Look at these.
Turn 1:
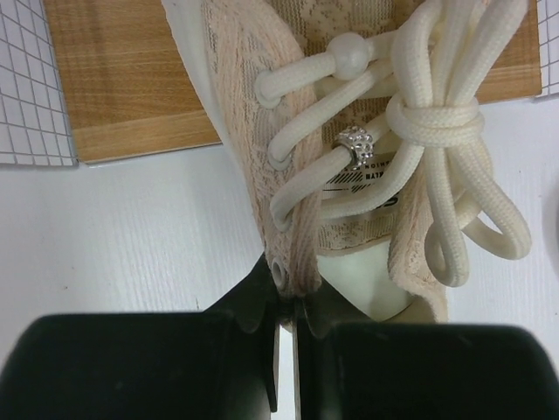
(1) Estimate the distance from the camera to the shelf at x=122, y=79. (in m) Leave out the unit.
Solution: 0.197
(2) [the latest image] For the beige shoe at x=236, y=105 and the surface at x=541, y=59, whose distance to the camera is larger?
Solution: surface at x=541, y=59
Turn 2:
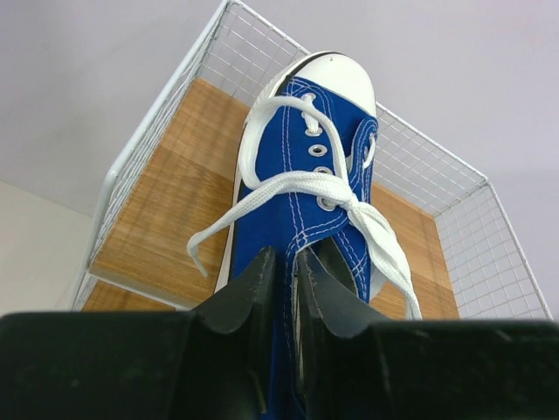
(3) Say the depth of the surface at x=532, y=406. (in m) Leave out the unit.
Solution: 0.028
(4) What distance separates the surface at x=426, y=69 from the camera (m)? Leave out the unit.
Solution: 0.344
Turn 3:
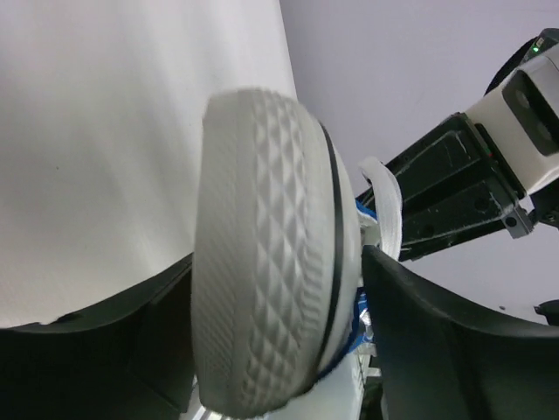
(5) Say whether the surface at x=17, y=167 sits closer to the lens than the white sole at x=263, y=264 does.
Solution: no
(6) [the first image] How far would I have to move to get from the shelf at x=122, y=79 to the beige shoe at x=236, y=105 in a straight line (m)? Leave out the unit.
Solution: 0.130
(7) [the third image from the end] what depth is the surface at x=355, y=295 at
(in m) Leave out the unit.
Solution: 0.148
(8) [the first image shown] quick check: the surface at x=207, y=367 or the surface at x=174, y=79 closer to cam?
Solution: surface at x=207, y=367
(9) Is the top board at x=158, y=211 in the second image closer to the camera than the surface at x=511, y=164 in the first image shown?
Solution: yes
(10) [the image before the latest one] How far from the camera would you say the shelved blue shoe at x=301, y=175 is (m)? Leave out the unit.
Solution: 0.149
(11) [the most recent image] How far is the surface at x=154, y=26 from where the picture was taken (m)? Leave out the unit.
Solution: 0.310
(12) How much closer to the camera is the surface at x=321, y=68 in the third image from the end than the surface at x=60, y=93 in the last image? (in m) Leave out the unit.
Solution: 0.131
